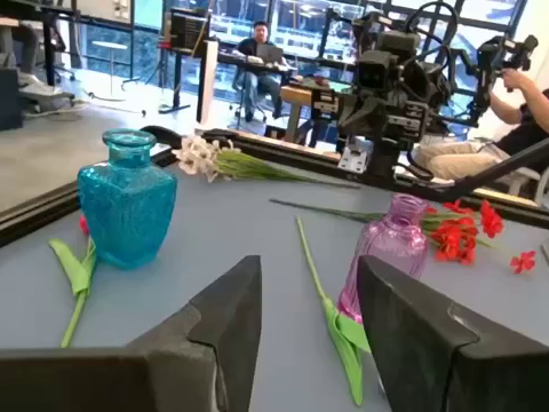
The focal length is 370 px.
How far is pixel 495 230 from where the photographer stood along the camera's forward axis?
0.527 metres

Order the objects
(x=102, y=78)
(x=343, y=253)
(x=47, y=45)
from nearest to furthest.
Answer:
(x=343, y=253) → (x=47, y=45) → (x=102, y=78)

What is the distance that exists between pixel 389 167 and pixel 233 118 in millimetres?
3257

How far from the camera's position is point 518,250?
576mm

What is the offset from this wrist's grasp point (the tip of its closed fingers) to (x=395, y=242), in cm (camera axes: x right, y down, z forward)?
(8.7, 0.9, 18.8)

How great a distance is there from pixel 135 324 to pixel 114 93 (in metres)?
4.479

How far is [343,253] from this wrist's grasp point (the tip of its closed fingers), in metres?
0.376

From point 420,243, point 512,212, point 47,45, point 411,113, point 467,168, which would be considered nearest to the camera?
point 420,243

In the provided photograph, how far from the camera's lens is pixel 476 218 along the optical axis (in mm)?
652

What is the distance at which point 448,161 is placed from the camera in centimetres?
221.1

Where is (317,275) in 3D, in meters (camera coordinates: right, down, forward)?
(0.048, 0.078, 0.419)

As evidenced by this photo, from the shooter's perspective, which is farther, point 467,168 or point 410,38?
point 467,168

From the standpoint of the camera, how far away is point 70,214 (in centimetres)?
44.4

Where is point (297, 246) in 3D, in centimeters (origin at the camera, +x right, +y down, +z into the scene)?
(3.0, 5.2, 47.0)

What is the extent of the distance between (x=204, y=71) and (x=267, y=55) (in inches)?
27.44

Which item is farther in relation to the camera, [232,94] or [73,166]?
[232,94]

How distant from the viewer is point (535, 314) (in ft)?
1.379

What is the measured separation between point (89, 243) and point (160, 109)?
3984 millimetres

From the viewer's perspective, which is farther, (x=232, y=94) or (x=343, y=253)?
(x=232, y=94)

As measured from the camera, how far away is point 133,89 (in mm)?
4335

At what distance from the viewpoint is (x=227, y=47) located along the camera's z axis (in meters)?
3.794

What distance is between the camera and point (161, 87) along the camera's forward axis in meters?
4.216

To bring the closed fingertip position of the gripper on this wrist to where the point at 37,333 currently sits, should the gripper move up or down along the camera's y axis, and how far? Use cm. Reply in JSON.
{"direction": "down", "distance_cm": 7.9}

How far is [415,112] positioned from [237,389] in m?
0.540

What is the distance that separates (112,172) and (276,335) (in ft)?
0.675

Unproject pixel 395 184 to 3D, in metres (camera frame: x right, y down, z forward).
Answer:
(0.238, -0.042, 0.729)

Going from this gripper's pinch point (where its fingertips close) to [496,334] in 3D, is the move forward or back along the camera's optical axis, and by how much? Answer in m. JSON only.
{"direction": "back", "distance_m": 0.048}
